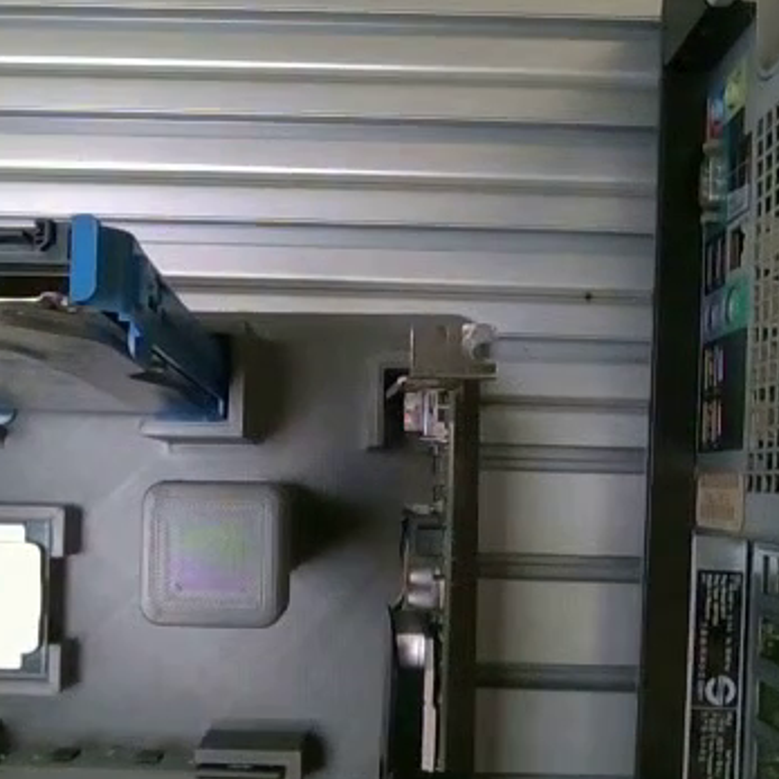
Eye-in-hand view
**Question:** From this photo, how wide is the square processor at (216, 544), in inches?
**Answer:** 1.1 inches.

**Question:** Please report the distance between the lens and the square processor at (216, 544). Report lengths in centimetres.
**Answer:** 17.6 centimetres.

